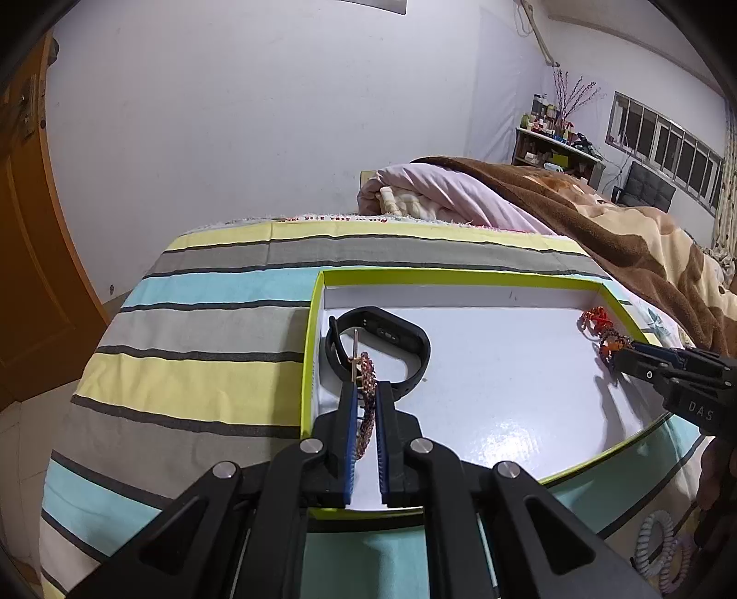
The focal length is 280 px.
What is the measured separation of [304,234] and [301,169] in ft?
3.135

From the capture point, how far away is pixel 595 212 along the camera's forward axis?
555 millimetres

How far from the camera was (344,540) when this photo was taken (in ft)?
0.321

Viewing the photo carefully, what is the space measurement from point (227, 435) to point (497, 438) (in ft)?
0.487

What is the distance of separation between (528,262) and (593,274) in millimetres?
114

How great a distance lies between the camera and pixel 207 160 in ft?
2.655

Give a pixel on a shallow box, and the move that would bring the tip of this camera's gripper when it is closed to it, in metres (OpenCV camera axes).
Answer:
(318, 295), offset (-0.028, -0.048, 0.045)

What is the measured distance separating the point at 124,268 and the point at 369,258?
1122 millimetres

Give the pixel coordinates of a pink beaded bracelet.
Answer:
[366,415]

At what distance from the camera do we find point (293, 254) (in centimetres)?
26.1

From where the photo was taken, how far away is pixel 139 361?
0.156 metres

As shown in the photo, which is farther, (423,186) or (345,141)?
(345,141)

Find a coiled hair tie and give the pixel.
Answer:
(654, 539)

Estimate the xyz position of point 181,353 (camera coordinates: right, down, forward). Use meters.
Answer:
(-0.127, 0.025, 0.167)

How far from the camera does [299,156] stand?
1016 mm

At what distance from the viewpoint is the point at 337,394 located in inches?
6.04

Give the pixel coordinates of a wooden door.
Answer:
(28, 277)

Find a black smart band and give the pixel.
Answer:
(406, 341)

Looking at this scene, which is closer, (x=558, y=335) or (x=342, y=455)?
(x=342, y=455)

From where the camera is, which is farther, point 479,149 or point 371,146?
point 479,149

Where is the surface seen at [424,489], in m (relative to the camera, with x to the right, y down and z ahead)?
(0.015, 0.043, 0.060)

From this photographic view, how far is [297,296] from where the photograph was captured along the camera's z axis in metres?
0.218
